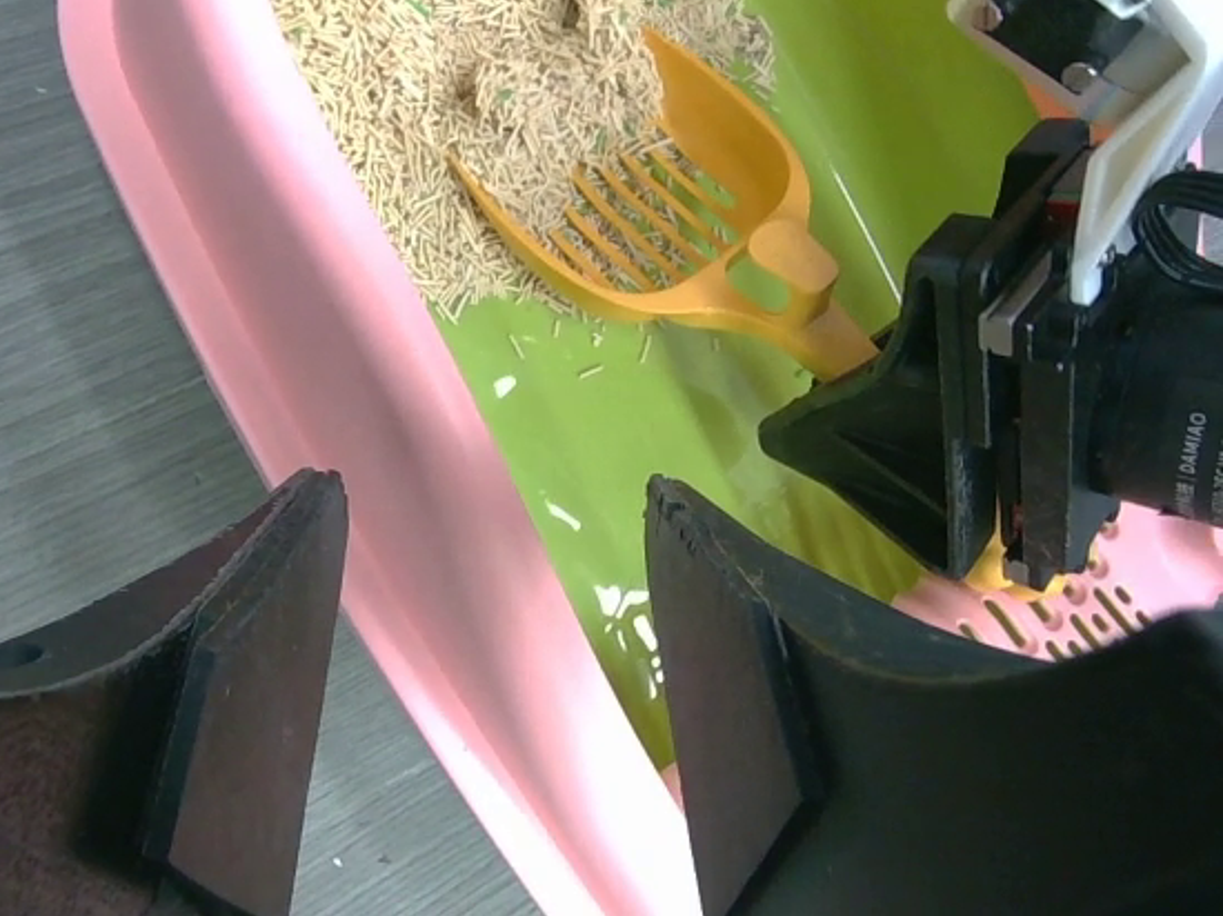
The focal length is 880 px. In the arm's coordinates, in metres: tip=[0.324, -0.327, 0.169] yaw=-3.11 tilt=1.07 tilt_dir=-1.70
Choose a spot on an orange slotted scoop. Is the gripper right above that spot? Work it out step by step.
Orange slotted scoop: at (648, 247)
Spot straight below the gripper: (476, 501)
Gap right in the picture ~ 0.096 m
Gap up in the picture ~ 0.098 m
Picture right, in the arm's axes = (cos(yaw), sin(yaw)) = (cos(-3.11), sin(-3.11)) = (-1.000, -0.032)
Picture up, in the arm's axes = (-sin(yaw), cos(yaw)) = (0.032, -1.000)
Move = gap right * picture right + gap up * picture up = 0.096 * (-1.000, -0.032) + 0.098 * (0.032, -1.000) = (-0.093, -0.101) m
Target = tip + move = (0.324, -0.327) + (-0.093, -0.101) = (0.231, -0.428) m
Distance to move = sqrt((-0.093)**2 + (-0.101)**2) = 0.137 m
Lined up (within 0.02 m)? 0.137 >= 0.02, so no
